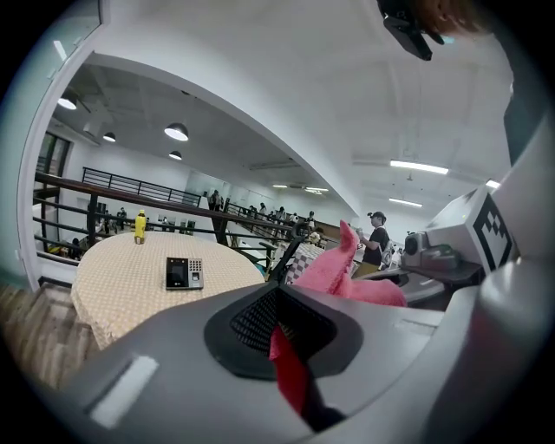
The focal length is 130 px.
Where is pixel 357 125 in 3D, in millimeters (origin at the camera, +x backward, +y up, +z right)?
(-2596, 2404, 2041)

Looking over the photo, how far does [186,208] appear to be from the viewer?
125.6 centimetres

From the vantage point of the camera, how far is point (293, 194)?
8.781m

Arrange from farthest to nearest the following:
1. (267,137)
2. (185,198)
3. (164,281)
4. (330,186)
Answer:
(185,198) > (330,186) > (267,137) > (164,281)

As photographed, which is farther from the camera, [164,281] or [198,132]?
[198,132]

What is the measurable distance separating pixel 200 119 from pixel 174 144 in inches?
98.21

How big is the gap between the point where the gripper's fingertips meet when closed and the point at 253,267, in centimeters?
92.1

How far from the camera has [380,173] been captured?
4.380 m

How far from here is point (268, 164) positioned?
274.30 inches

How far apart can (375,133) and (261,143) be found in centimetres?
411.4

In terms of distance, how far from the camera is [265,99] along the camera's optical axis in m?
1.561

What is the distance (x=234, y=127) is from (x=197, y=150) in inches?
122.56

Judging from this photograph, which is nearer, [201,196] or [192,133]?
[192,133]

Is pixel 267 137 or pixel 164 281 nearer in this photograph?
pixel 164 281

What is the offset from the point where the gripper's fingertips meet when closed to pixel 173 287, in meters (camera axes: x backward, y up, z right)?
(-0.341, -0.251, -0.470)

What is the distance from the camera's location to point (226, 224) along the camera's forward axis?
5.316ft

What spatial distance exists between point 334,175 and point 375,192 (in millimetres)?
4424

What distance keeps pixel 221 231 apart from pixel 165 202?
744mm

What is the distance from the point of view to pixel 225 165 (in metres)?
7.092

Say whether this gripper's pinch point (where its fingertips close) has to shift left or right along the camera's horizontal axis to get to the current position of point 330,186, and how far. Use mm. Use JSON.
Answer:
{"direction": "right", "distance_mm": 1505}

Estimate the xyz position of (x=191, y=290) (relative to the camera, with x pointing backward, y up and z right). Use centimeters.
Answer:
(-50.0, -33.5, -40.4)

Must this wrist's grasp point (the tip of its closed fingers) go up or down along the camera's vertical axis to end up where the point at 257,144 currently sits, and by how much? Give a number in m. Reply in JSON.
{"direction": "up", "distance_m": 3.267}

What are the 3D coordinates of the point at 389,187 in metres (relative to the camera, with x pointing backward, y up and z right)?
(-5.139, 1.545, 5.472)

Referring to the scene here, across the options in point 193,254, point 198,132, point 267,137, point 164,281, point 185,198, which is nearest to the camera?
point 164,281

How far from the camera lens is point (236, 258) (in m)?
0.996

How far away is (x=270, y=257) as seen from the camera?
186.0cm

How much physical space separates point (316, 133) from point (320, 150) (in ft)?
1.360
